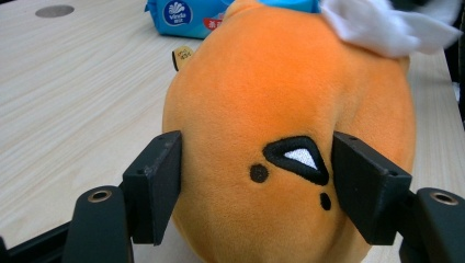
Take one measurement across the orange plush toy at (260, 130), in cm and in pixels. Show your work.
True span ≈ 10.6 cm
Edges: (163, 130), (415, 130)
Span in the image = 415 − 163 = 252 px
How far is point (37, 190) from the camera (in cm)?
15.3
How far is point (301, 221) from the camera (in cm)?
7.1
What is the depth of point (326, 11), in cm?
10.2
